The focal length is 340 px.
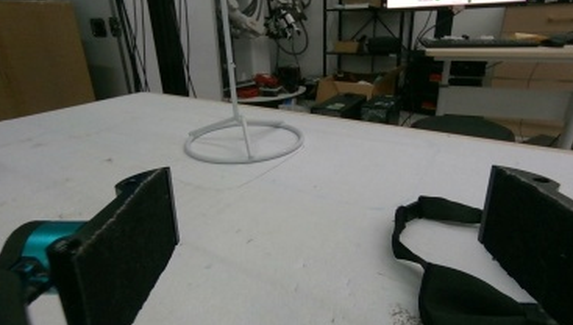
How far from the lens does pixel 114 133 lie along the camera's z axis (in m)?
0.46

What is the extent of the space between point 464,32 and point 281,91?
1.55m

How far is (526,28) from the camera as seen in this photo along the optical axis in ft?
6.48

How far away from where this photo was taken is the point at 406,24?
9.544 ft

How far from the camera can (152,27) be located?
4.768ft

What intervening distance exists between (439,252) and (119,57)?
2392mm

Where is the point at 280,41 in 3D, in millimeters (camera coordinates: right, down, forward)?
(-63, -1266, 3572)

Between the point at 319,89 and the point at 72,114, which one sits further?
the point at 319,89

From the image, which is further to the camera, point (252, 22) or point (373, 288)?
point (252, 22)

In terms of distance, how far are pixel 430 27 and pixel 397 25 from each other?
31.7 cm

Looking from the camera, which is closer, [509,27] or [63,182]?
[63,182]

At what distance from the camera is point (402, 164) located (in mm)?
325

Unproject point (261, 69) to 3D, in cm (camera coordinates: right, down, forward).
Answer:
(-24.1, -90.5, 333.0)

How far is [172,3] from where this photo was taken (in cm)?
143.0

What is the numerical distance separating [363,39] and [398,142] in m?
2.99

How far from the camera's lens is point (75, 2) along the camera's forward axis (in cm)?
219.4

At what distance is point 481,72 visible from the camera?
2211 millimetres

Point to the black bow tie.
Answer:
(469, 310)
